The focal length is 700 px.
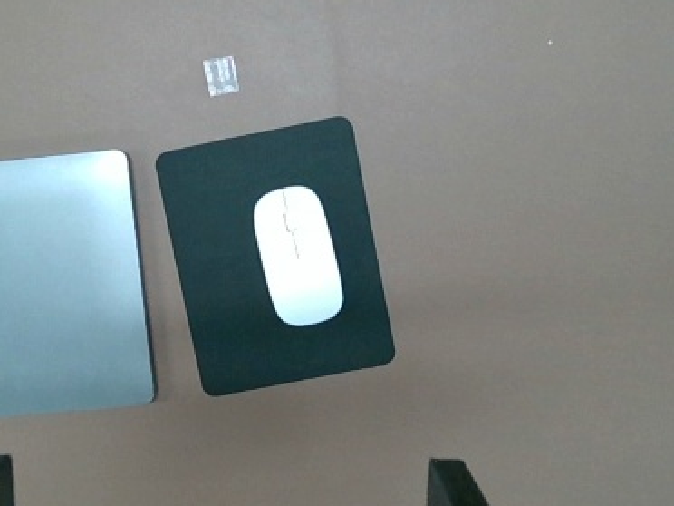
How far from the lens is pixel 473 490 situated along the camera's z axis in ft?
0.454

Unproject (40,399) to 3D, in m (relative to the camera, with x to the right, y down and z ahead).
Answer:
(-0.247, 0.123, 0.570)

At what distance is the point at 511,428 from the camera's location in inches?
24.10

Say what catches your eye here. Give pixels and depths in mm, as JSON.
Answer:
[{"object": "mouse", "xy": [298, 256], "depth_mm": 578}]

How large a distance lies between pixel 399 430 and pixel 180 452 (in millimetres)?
186

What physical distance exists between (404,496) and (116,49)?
442 mm

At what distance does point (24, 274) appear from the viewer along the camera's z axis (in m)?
0.554

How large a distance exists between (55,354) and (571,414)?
43.2 centimetres

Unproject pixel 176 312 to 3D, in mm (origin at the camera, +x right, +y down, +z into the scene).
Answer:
(-134, 50, 578)

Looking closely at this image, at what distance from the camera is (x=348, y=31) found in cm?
55.8

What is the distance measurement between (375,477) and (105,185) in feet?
1.087

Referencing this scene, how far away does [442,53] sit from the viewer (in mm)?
566

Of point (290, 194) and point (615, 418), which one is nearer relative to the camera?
point (290, 194)

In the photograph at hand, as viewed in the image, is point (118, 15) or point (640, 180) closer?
point (118, 15)

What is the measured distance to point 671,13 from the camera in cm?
57.5

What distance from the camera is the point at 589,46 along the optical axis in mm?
574

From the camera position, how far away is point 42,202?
548 millimetres

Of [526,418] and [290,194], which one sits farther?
[526,418]
